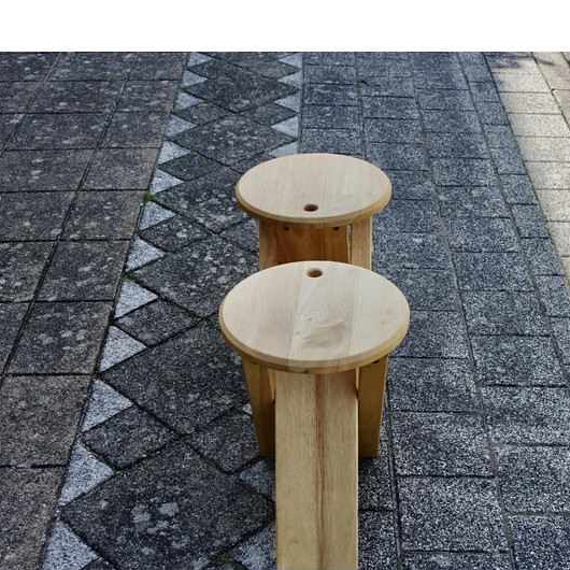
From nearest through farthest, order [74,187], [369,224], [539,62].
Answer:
[369,224] < [74,187] < [539,62]

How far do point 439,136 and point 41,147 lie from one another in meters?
2.65

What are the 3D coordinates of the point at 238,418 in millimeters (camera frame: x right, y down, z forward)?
(-196, 559, 3206)

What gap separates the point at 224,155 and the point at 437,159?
1.38 m

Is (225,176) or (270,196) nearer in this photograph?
(270,196)

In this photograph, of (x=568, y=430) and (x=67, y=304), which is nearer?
(x=568, y=430)

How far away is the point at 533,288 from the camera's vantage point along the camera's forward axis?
3.91 meters

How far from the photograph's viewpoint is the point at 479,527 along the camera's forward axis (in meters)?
2.75

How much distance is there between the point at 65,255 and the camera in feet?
13.8

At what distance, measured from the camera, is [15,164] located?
5.03 m

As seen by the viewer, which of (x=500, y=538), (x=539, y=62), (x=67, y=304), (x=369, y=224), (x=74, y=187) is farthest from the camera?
(x=539, y=62)

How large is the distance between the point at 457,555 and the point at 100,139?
3.75m

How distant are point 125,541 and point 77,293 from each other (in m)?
1.56

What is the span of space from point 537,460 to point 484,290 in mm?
1129

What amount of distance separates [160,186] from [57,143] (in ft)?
3.13

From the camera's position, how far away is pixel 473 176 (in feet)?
15.9

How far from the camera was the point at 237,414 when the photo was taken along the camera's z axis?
3227 mm

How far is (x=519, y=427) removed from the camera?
3.13m

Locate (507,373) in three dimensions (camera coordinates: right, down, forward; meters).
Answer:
(0.99, 0.40, 3.40)

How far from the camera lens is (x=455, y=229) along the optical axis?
4366 mm

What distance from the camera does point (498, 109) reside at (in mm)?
5604

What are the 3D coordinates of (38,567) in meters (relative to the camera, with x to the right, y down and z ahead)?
(-0.87, 0.99, 2.68)

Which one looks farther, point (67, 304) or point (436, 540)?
point (67, 304)
